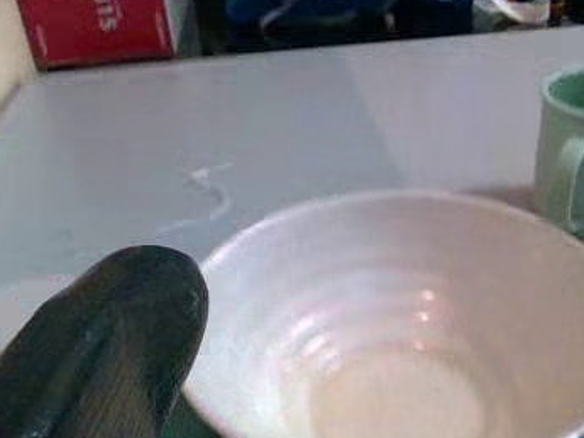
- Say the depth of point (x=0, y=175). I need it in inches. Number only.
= 20.3
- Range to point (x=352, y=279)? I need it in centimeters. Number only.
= 29.9
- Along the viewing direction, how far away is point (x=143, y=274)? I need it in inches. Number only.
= 3.4
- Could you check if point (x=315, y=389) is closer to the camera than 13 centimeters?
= No.
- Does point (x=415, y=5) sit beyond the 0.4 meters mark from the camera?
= Yes.
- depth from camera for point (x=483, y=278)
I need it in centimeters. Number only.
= 28.4
